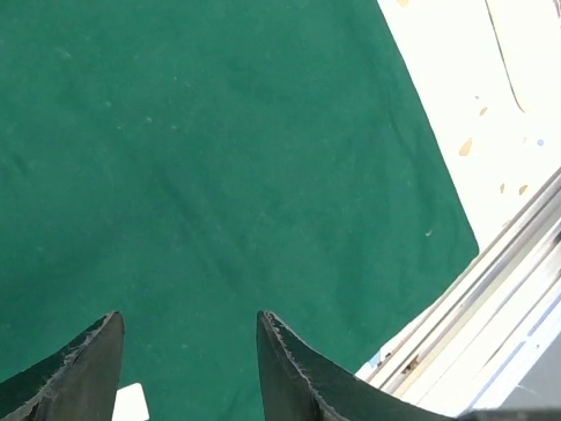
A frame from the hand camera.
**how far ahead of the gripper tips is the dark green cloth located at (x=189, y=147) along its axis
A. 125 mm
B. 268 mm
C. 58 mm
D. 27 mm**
A

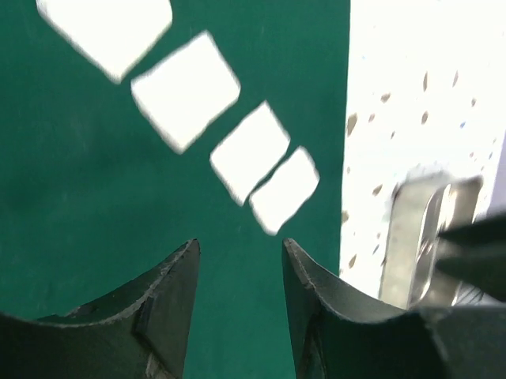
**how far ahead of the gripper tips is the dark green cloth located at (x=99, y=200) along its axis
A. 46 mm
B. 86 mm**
A

